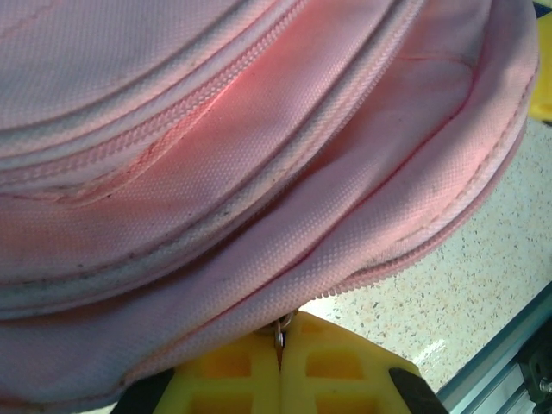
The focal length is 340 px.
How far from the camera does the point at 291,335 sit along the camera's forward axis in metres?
0.07

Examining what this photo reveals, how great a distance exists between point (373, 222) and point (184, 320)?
0.04m

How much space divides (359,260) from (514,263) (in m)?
0.33

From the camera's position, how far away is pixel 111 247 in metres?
0.07

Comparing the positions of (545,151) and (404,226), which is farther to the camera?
(545,151)

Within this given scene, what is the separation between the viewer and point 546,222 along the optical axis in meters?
0.34

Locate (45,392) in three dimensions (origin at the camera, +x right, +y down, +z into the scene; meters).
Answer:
(-0.044, 0.035, 0.063)

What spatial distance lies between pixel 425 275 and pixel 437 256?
0.066 ft

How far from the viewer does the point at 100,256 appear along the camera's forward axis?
0.225 ft

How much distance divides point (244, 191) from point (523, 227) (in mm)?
359

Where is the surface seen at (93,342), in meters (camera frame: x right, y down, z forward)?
(-0.036, 0.027, 0.065)

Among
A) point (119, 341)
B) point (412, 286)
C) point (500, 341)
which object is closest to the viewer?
point (119, 341)

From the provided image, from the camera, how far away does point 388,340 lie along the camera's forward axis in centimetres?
25.2

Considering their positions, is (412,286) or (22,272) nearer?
(22,272)

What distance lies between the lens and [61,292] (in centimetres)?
6.8

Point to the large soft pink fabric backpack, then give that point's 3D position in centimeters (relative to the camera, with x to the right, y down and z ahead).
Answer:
[258,155], at (-0.4, -1.1, 7.3)

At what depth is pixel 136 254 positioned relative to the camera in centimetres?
6.8

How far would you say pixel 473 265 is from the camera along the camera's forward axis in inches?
11.61
